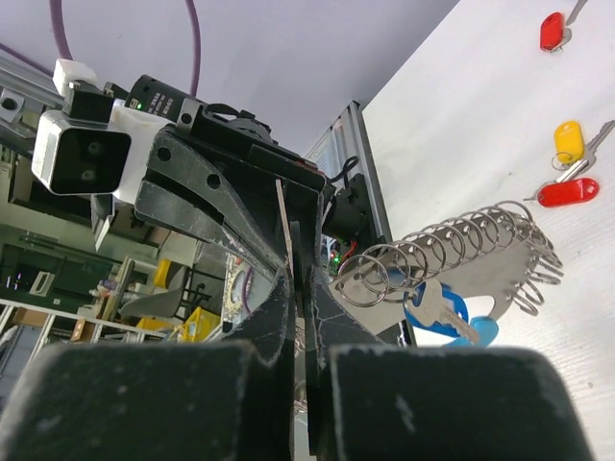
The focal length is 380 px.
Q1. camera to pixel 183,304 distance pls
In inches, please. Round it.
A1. 145 inches

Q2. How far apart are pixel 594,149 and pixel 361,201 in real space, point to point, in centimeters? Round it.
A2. 32 centimeters

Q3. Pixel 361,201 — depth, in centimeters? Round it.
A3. 60 centimeters

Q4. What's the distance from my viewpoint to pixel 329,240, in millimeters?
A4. 663 millimeters

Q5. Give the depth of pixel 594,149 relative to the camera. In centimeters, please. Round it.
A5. 34 centimeters

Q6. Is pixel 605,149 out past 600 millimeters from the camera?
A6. no

